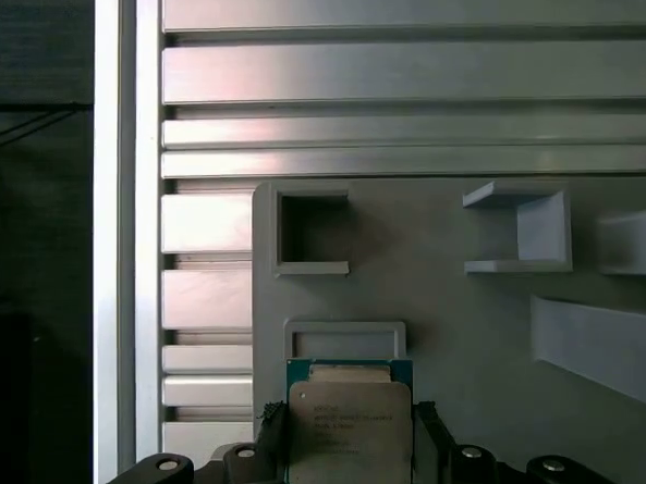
Prompt: Identify whichever of the cpu at pixel (350, 420) and the grey fixture at pixel (466, 331) lies farther from the camera. Reply in plain English.
Response: Seen from the camera, of the cpu at pixel (350, 420) and the grey fixture at pixel (466, 331) the further one is the grey fixture.

Prompt: Is distance camera to the surface at (429, 272) smaller than 400 millimetres?
Response: Yes

Prompt: What depth would a depth sensor at the camera report for the surface at (223, 421)? No need to be exact. Reply in plain English.
Response: The scene depth at the surface at (223, 421) is 223 millimetres.

Prompt: depth of the surface at (548, 4)
No need to be exact. Reply in plain English.
Response: The z-distance from the camera to the surface at (548, 4) is 231 millimetres.

Prompt: Checking: how far is the surface at (223, 141) from my camera right now? No need to be exact. Reply in plain English.
Response: Measured from the camera, the surface at (223, 141) is 230 millimetres away.

